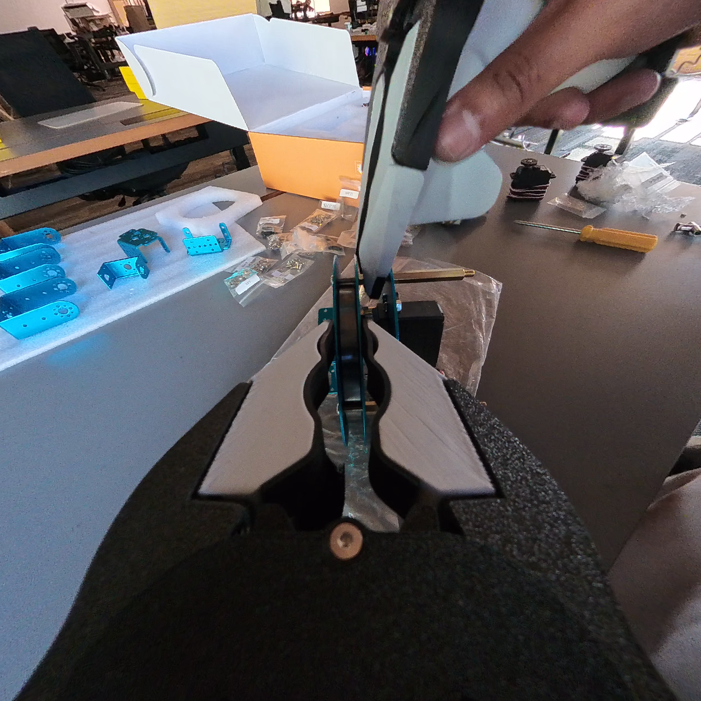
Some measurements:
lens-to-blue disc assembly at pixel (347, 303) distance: 0.150 m
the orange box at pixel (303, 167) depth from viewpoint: 0.457 m
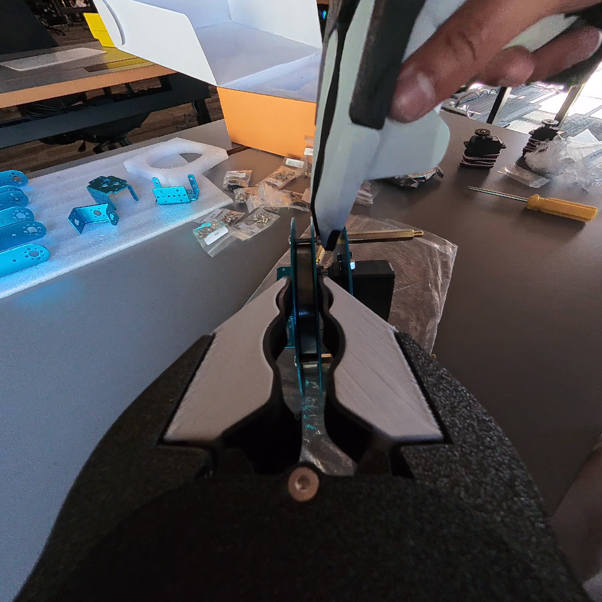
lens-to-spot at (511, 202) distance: 0.364 m
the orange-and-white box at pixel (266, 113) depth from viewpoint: 0.446 m
